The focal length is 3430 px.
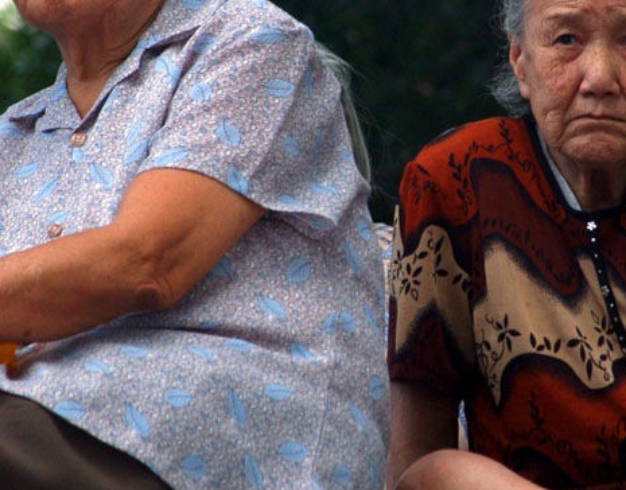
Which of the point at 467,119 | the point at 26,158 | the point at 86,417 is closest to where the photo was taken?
the point at 86,417

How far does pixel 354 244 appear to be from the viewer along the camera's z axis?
6.14 meters

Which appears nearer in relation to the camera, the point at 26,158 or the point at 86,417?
the point at 86,417

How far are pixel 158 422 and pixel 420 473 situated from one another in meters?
1.09

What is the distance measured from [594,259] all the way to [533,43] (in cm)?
46

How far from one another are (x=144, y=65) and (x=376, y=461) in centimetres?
86

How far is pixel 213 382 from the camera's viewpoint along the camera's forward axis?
547 centimetres

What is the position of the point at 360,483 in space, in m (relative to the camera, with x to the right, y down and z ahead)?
(0.08, 0.40, 5.79)

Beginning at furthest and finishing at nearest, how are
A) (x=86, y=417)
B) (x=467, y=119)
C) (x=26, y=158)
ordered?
(x=467, y=119) → (x=26, y=158) → (x=86, y=417)

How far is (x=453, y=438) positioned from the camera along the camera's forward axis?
6943 millimetres

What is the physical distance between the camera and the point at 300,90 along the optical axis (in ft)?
19.8

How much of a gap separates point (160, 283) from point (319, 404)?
0.39 metres

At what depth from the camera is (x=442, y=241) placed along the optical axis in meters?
6.78

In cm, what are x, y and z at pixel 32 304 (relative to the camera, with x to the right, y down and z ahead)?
(-44, 9, 539)

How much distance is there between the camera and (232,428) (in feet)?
18.0

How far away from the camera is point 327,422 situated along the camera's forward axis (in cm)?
570

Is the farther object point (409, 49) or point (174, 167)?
point (409, 49)

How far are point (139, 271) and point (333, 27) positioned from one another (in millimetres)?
8005

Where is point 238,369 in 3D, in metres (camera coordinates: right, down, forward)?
(-0.12, 0.20, 5.54)

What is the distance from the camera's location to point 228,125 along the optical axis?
18.8ft

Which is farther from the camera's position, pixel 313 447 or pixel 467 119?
pixel 467 119

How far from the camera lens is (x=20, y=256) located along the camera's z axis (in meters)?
5.42

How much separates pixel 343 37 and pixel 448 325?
660 centimetres
